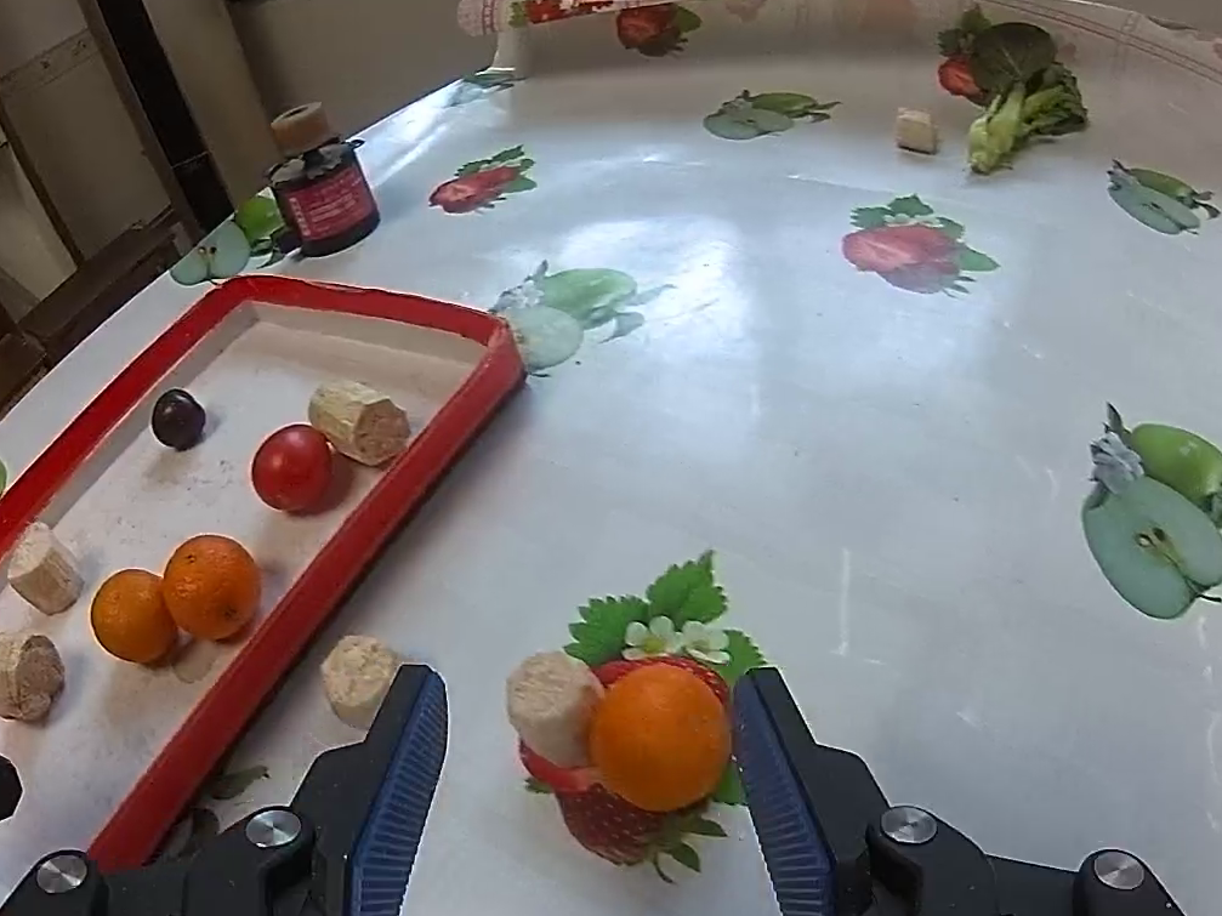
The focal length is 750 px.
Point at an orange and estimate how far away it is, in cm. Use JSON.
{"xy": [661, 738], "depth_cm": 16.8}
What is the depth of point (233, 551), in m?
0.23
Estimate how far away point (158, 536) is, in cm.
28.5
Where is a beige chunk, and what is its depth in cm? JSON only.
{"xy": [41, 574], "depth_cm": 25.1}
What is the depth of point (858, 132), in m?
0.41
